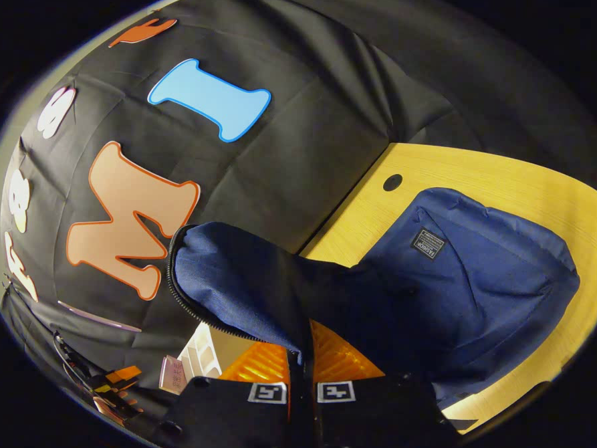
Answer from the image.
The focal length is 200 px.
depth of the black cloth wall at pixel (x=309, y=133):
35.3 cm
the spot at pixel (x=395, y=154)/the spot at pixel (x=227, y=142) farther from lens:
the spot at pixel (x=395, y=154)
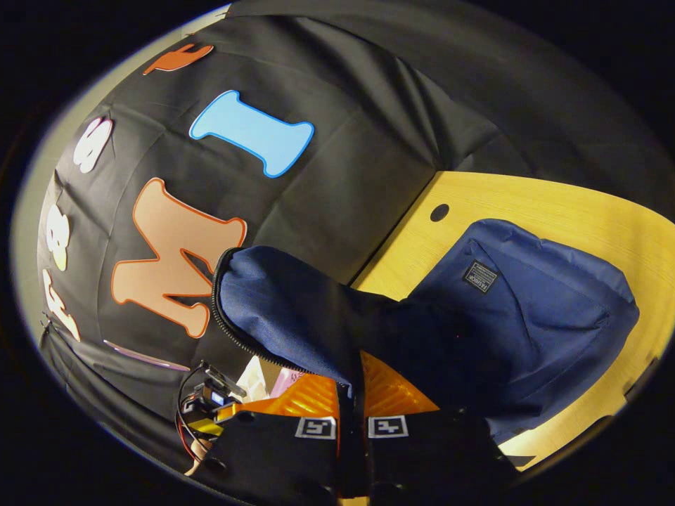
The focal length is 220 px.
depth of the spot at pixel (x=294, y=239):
40.4 cm
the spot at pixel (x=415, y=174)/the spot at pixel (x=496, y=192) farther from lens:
the spot at pixel (x=415, y=174)
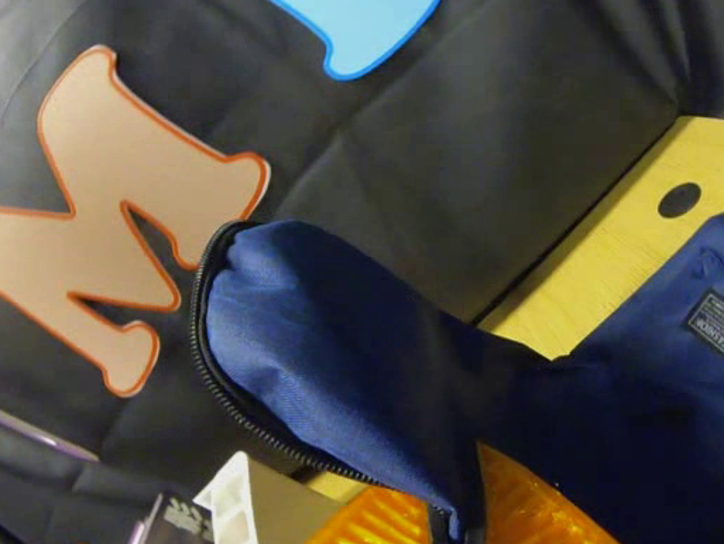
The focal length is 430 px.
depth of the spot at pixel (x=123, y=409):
45.1 cm
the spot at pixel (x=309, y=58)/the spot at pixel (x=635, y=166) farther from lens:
the spot at pixel (x=635, y=166)
